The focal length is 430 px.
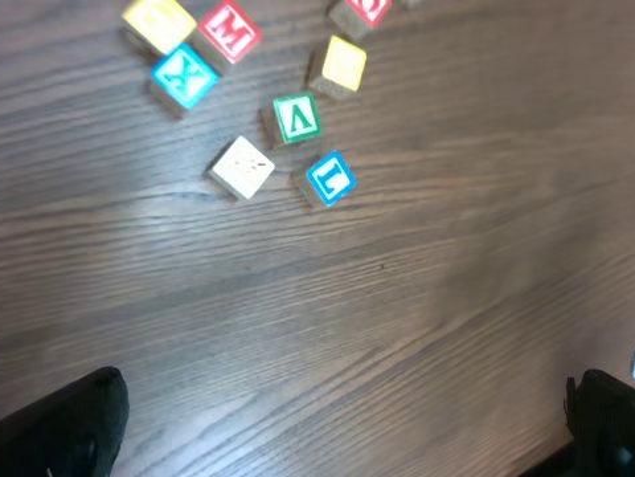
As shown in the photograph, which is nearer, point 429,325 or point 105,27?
point 105,27

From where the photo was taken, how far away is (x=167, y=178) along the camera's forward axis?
0.298 meters

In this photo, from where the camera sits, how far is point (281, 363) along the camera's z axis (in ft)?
1.108

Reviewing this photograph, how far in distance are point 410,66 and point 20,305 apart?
0.336 meters

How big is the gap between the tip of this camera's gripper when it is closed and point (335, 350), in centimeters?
26.7

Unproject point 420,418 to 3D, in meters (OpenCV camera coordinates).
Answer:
(0.096, 0.168, 0.395)

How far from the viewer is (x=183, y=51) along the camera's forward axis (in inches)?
10.52

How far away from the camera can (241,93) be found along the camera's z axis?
1.028 ft

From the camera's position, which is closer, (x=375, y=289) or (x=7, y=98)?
(x=7, y=98)

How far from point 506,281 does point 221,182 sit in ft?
0.984

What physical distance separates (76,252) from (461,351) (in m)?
0.335

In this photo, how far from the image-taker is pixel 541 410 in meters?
0.461

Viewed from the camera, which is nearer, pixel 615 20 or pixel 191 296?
pixel 191 296

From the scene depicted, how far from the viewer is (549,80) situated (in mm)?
435

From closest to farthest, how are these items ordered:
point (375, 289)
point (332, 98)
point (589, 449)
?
point (589, 449)
point (332, 98)
point (375, 289)

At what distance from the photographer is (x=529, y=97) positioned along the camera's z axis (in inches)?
16.74

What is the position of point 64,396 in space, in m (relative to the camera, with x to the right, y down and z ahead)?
(-0.045, 0.028, 0.079)

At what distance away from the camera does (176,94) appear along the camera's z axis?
10.54 inches

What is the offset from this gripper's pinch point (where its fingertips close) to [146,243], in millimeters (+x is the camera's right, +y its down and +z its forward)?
(-119, -31, 200)

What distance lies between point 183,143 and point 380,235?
0.171m

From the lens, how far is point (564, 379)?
47.2 centimetres

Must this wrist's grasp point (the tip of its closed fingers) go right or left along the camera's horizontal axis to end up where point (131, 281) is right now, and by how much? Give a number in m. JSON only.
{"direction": "left", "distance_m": 0.128}

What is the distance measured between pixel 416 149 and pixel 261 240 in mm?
159

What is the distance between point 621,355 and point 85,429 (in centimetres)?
61.5

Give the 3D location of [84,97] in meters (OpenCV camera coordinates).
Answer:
(-0.145, -0.088, 0.276)

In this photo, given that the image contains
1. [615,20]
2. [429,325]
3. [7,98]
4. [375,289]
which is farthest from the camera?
[615,20]

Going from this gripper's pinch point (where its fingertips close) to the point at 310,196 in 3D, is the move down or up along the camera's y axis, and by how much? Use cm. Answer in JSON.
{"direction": "up", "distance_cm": 6.5}
